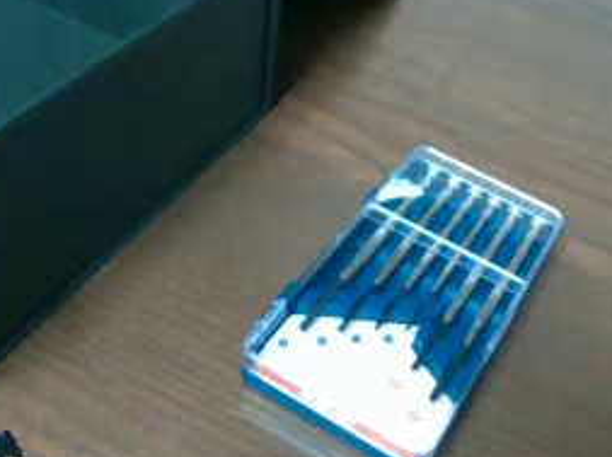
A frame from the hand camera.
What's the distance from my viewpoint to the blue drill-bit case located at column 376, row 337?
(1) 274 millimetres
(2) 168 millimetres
(1) 274 millimetres
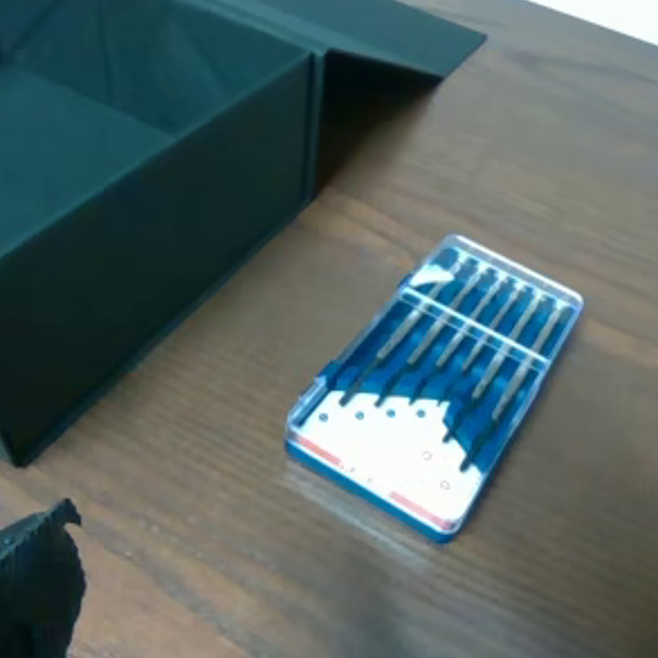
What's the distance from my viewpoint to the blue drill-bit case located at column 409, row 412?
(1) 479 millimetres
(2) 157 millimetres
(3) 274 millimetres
(3) 274 millimetres
